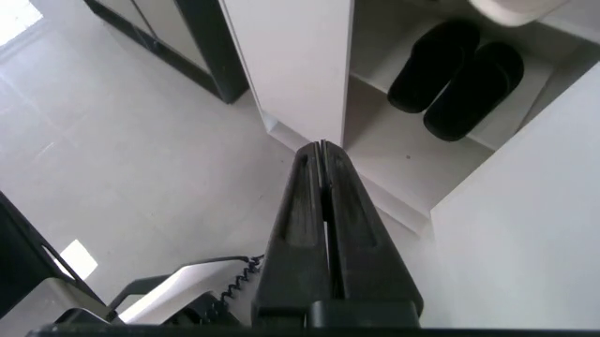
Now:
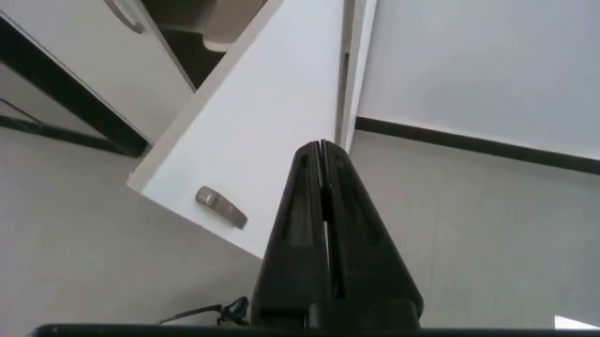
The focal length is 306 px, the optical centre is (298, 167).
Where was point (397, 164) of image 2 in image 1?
hidden
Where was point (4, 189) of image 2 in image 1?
[105, 90]
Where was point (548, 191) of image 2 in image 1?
out of view
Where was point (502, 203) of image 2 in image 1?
out of view
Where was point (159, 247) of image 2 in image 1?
[220, 201]
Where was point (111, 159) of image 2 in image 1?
[205, 96]
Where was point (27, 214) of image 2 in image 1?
[116, 121]
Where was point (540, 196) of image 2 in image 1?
out of view
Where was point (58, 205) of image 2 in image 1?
[144, 122]
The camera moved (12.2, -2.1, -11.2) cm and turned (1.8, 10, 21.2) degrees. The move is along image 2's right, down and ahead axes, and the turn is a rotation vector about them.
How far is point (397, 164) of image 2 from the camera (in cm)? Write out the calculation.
In image 1: hidden, so can't triangulate
Depth by eye ≈ 105.1 cm
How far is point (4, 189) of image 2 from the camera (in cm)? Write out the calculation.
In image 1: (105, 90)
Lens distortion: small
With the camera's turn undone = (105, 90) rotated by (-1.8, -10, -21.2) degrees = (6, 186)
Disparity in y = 186 - 189 = -3 px, too small to triangulate
Depth by eye ≈ 116.0 cm
